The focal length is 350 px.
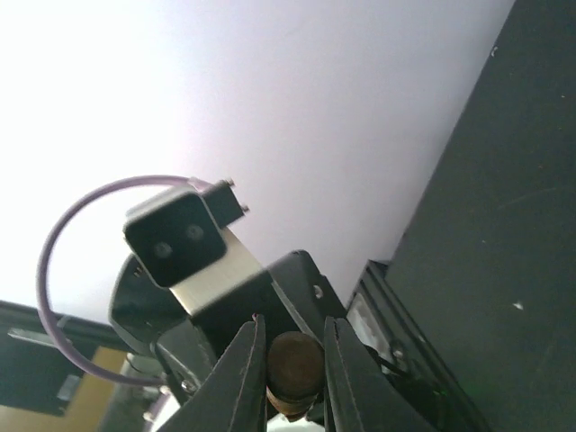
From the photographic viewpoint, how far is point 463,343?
0.392m

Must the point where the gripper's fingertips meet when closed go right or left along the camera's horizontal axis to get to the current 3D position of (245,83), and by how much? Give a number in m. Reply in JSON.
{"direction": "left", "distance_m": 0.065}

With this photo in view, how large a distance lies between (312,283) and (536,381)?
0.861 ft

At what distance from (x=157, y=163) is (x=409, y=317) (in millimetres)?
469

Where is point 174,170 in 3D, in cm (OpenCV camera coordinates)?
(-18.8, -7.9, 60.1)

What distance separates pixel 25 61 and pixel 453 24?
66.7cm

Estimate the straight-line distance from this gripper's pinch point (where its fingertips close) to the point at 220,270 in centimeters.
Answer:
8.5

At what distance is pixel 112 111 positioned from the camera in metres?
0.564

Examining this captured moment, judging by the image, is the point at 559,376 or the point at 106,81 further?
the point at 106,81

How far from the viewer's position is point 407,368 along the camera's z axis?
46.2cm

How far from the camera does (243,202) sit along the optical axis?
2.063 ft

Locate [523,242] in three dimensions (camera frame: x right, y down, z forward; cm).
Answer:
(24.3, 2.6, 35.5)

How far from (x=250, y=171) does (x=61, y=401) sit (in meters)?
0.721

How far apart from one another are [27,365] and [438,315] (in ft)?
2.851

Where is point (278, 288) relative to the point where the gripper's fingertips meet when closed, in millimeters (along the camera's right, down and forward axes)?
(-6, 1, 73)

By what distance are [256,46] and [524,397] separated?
1.803 feet

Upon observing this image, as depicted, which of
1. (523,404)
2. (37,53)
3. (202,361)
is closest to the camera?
(202,361)

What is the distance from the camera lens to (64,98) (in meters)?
0.554

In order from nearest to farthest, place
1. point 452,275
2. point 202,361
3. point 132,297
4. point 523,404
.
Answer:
point 202,361
point 132,297
point 523,404
point 452,275

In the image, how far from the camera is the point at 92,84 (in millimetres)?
549

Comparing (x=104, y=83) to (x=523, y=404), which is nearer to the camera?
(x=523, y=404)

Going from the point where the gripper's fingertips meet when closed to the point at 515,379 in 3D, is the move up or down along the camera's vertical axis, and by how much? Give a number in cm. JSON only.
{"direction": "down", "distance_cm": 11.6}

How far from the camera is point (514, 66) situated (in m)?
0.448

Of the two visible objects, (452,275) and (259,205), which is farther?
(259,205)

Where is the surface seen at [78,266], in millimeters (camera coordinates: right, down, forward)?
(-382, 93, 649)

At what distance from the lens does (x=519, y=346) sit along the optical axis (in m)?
0.324

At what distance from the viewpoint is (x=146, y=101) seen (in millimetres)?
562
